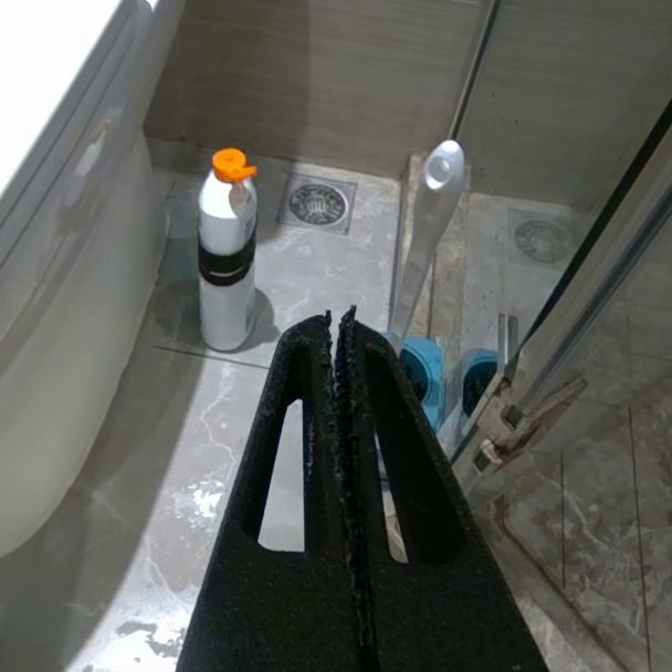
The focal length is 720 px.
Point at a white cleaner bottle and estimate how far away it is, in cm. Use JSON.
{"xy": [228, 264], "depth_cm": 65.4}
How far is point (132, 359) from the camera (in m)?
0.762
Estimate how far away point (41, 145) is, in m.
0.389
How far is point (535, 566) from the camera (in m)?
0.639
